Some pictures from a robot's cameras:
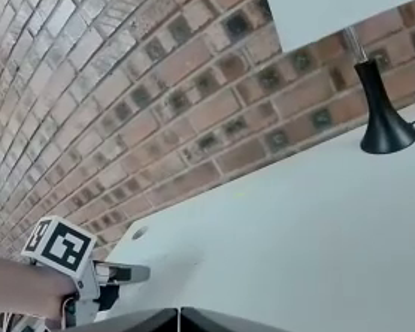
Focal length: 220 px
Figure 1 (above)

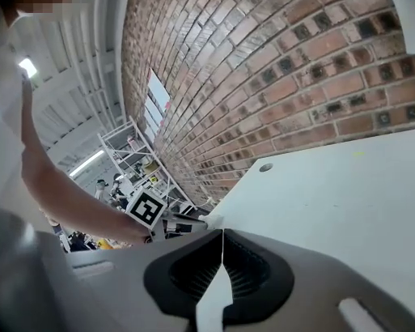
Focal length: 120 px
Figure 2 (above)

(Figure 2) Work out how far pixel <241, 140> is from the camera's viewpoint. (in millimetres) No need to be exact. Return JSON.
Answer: {"estimate_mm": 581}
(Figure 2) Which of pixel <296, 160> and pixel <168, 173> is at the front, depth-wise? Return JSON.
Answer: {"estimate": "pixel <296, 160>"}
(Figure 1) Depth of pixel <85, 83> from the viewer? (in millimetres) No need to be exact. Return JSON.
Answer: {"estimate_mm": 539}
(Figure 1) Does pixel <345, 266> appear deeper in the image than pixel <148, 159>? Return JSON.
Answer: {"estimate": false}
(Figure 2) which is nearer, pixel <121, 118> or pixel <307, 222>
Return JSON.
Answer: {"estimate": "pixel <307, 222>"}
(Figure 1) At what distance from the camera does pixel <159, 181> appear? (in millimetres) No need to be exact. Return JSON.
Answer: {"estimate_mm": 618}
